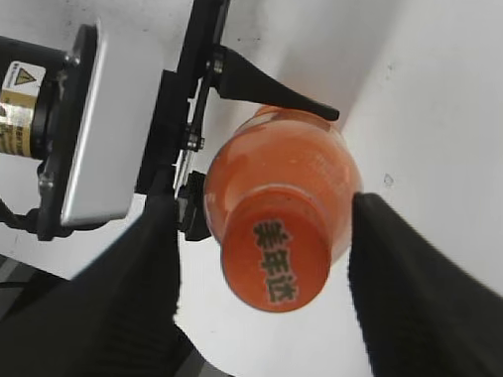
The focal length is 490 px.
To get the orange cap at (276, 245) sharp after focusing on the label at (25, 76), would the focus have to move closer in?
Yes.

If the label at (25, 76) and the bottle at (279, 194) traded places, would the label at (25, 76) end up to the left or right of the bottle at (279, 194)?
Right.

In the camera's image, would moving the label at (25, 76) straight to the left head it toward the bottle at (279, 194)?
No.

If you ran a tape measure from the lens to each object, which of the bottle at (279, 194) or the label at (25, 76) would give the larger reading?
The label.

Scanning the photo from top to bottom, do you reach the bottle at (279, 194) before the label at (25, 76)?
No.

